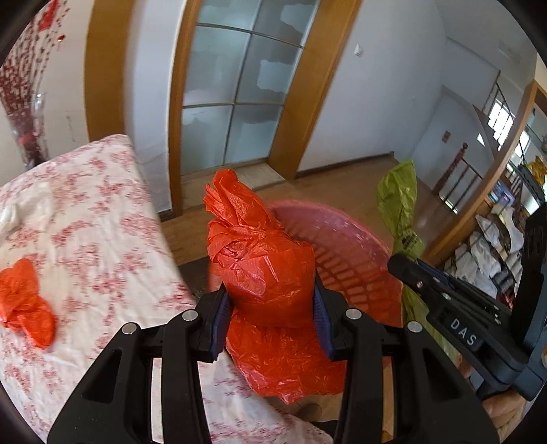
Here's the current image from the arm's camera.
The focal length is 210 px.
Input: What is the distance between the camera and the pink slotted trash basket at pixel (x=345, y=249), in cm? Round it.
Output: It's roughly 37 cm from the lens.
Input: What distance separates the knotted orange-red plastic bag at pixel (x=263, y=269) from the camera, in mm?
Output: It's about 95 mm away.
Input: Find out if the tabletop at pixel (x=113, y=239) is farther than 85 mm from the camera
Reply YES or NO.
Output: YES
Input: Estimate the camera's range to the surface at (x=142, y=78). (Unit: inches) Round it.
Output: 22 in from the camera.
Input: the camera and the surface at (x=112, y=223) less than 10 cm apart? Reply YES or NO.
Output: NO
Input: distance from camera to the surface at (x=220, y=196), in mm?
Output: Looks like 112 mm.
